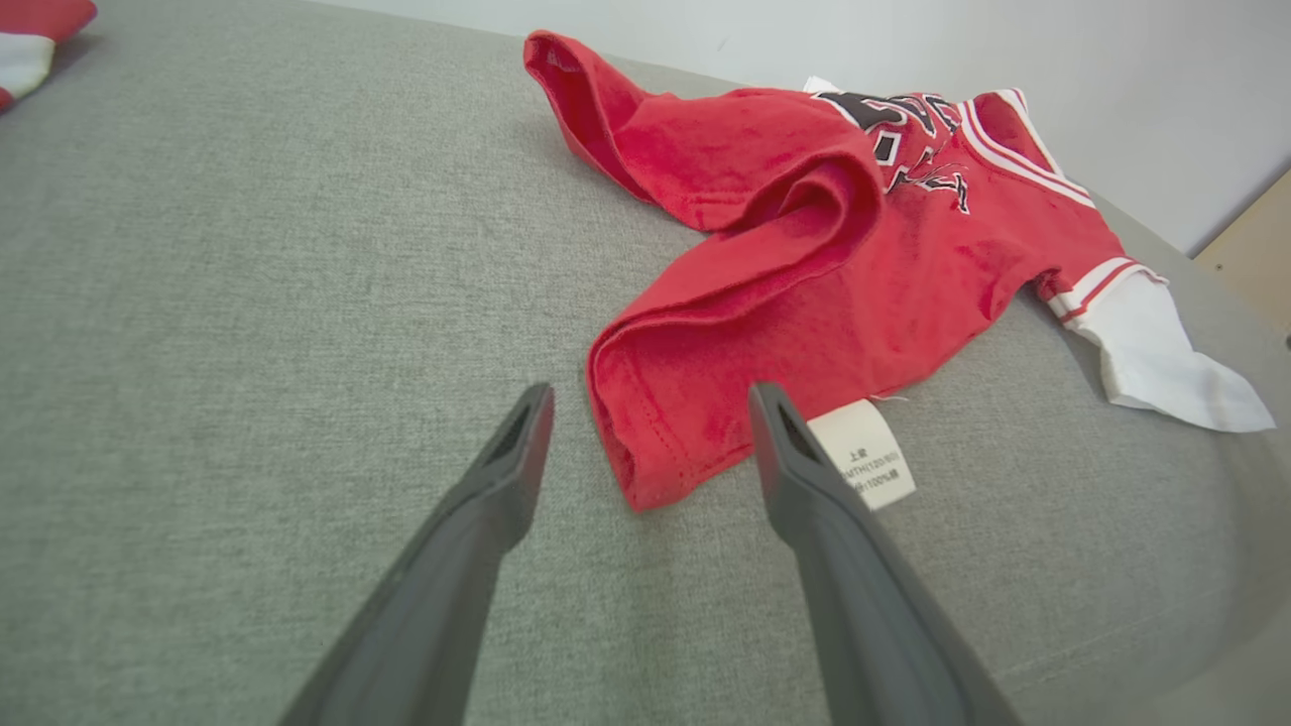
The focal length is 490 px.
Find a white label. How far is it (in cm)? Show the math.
Position in the image: (862, 455)
Edge pixels: (837, 409), (898, 500)
Apparent size = √((898 - 837)² + (500 - 409)²) = 110 px
True size ≈ 3.3 cm
Depth = focal length × true size / apparent size = 490 × 3.3 / 110 = 14.7 cm
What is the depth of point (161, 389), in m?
0.111
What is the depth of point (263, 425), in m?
0.110
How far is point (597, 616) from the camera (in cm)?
10.9
